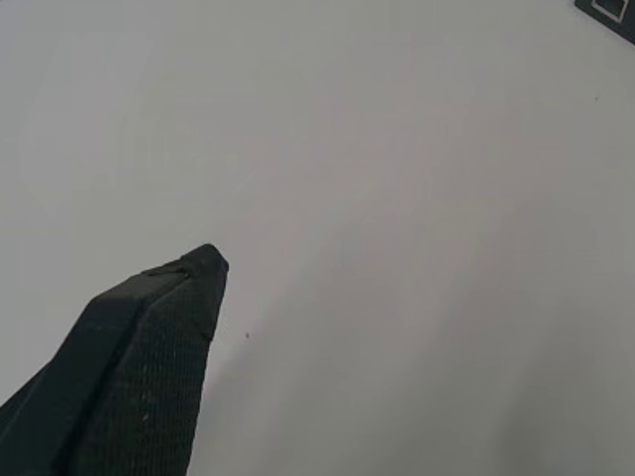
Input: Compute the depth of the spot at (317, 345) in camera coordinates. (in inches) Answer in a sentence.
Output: It's roughly 6.3 inches from the lens.
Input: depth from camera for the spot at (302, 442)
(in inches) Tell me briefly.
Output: Depth: 5.7 inches.
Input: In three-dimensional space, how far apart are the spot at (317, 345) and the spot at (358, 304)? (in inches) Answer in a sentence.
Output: It comes to 0.6 inches.
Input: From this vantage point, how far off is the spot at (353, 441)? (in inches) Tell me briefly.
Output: Roughly 5.7 inches from the viewpoint.
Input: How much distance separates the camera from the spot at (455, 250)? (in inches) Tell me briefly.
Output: 6.8 inches.
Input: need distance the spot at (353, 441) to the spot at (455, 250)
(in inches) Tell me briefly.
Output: approx 2.3 inches
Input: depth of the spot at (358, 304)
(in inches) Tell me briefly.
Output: Maybe 6.6 inches.
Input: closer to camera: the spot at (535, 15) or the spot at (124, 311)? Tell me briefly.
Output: Closer: the spot at (124, 311)
